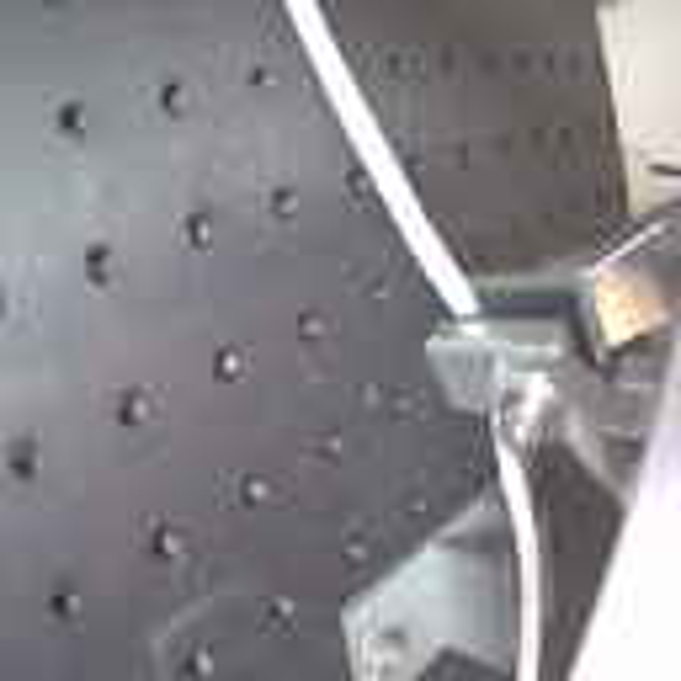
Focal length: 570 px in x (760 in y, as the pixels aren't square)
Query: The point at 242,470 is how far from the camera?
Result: about 13.3 centimetres
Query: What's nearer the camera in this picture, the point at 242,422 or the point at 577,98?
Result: the point at 242,422
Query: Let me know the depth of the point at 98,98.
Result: about 11.3 centimetres
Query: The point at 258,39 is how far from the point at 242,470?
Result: about 8.2 centimetres
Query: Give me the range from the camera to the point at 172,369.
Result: about 12.3 centimetres
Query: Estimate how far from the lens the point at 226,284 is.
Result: about 13.1 centimetres
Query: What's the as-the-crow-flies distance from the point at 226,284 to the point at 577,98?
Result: about 18.1 centimetres
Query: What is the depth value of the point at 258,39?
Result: about 13.7 centimetres
